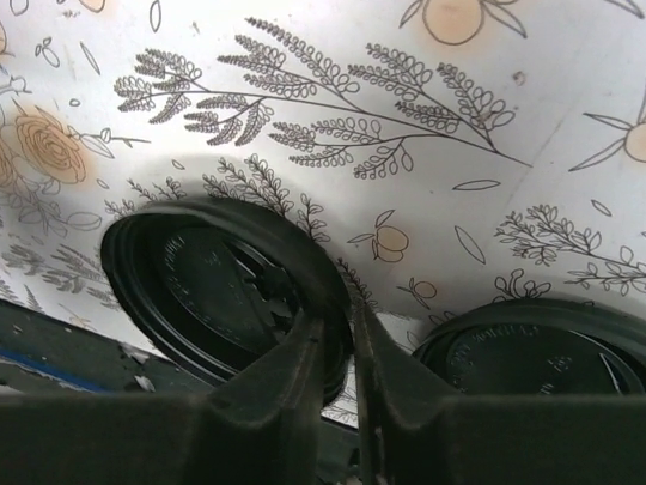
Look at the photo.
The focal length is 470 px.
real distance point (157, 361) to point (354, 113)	19.0 centimetres.
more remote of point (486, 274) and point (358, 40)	Point (486, 274).
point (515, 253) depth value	12.0 centimetres.
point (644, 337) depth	11.1 centimetres.
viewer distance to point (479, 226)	11.9 centimetres.
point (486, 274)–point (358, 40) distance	7.0 centimetres.
